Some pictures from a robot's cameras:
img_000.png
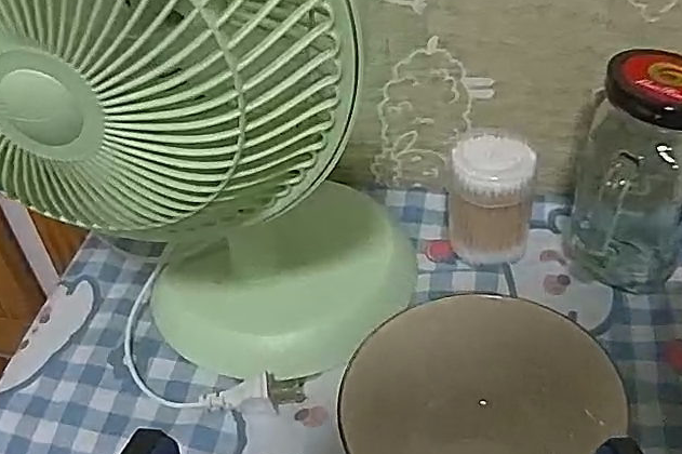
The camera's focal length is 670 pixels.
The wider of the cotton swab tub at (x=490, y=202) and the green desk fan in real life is the green desk fan.
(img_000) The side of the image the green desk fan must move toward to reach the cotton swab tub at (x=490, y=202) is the right.
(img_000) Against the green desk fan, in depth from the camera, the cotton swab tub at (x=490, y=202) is farther.
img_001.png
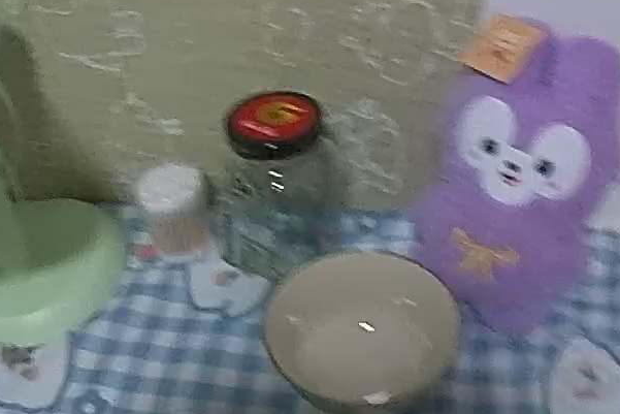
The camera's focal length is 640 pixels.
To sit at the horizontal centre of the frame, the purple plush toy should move left.
